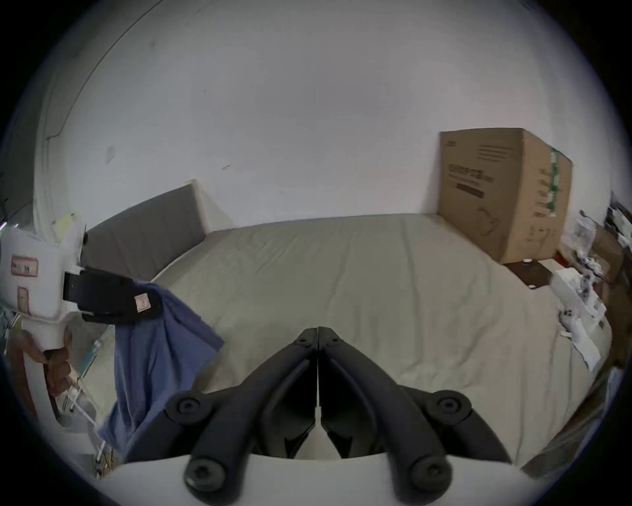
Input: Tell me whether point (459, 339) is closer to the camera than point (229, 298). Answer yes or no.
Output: yes
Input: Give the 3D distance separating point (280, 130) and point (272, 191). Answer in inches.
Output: 14 inches
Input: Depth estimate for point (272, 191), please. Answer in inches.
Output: 40 inches
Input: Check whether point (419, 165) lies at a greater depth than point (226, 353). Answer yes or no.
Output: yes
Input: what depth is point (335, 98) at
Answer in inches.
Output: 29 inches
